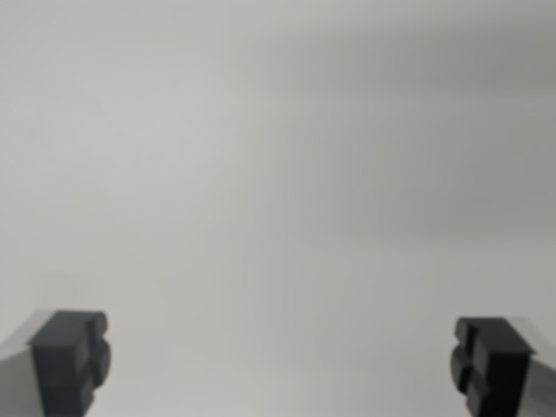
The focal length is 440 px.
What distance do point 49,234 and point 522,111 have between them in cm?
46.7

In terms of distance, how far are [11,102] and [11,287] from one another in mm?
195

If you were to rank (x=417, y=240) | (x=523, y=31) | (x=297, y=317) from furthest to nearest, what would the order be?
(x=297, y=317)
(x=417, y=240)
(x=523, y=31)

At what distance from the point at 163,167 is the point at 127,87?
0.079m

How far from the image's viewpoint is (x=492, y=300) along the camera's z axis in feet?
1.464

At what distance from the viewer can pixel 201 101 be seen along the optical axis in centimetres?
40.4

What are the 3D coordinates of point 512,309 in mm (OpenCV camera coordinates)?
(230, 101, 448)

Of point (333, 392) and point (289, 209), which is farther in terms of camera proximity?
point (333, 392)

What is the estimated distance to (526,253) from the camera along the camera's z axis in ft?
1.413

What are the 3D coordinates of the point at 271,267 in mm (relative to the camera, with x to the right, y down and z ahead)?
(-14, 59, 452)

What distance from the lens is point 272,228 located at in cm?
43.9

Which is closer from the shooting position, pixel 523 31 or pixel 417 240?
pixel 523 31

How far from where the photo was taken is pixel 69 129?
422mm

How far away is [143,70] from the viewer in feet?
1.313

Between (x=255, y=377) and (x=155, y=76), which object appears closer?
(x=155, y=76)

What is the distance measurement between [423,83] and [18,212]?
41.1cm

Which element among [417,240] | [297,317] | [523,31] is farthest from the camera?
[297,317]

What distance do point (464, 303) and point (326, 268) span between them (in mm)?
144

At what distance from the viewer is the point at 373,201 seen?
42.3 centimetres

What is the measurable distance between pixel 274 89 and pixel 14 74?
0.243 meters

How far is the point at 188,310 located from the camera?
0.471m

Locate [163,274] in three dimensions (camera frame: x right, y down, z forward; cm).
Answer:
(-12.6, 6.8, 46.1)

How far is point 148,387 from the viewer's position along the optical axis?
50.1 centimetres
